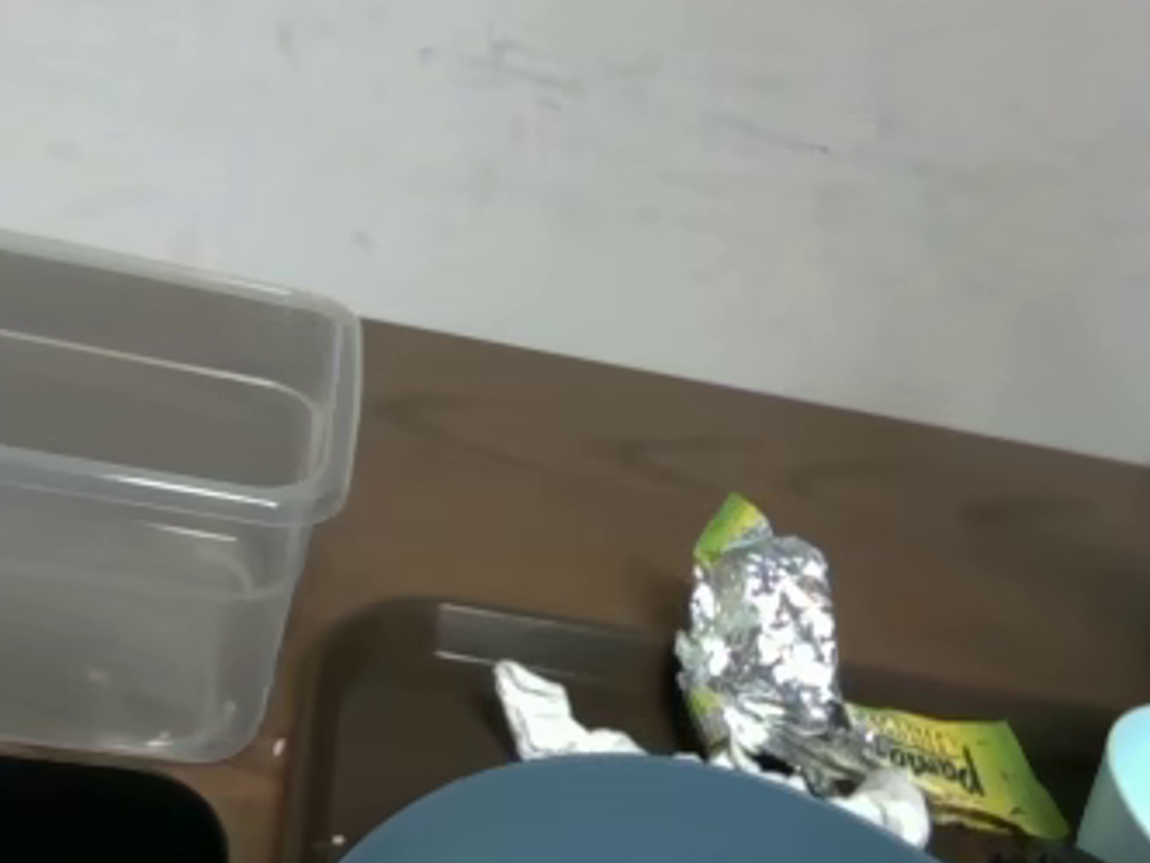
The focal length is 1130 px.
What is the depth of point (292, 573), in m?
0.288
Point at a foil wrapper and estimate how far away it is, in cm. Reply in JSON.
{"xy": [763, 681], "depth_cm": 36.1}
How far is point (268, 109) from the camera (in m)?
0.555
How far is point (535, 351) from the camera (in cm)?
63.3
